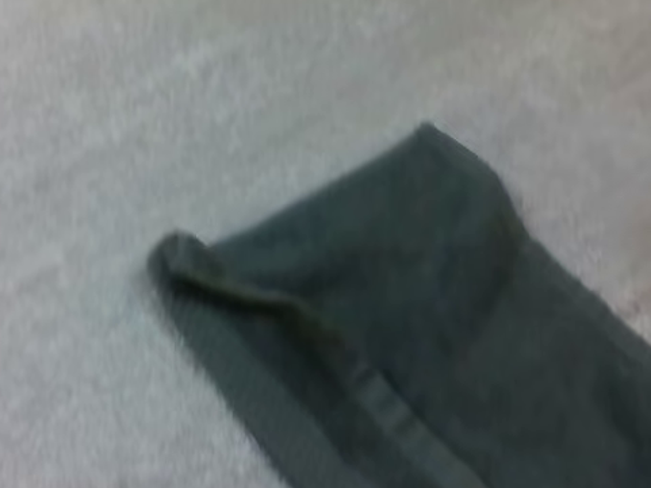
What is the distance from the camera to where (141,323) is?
40.0cm

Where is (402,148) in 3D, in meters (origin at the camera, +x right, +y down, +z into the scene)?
(0.043, -0.054, 0.464)

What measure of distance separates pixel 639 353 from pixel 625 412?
0.037 m

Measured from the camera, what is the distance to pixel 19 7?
468 mm

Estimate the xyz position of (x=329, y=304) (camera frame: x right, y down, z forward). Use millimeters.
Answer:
(2, 31, 412)

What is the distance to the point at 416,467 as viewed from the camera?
0.388m

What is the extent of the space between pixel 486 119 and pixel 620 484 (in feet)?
0.715

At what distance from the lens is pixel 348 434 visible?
385 millimetres

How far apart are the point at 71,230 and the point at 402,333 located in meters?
0.170

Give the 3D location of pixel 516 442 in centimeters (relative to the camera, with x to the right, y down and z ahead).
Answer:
(9.6, 10.0, 40.7)

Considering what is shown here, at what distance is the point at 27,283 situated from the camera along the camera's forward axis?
0.397 m

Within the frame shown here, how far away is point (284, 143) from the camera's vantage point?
448 millimetres

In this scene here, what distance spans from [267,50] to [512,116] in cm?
14.9

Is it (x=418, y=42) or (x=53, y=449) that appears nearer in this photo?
(x=53, y=449)

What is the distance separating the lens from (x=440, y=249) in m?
0.440

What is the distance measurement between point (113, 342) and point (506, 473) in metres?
0.200

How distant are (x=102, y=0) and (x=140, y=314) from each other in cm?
18.9

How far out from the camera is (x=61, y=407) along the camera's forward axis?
0.378 metres

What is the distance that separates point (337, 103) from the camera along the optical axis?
0.465 m
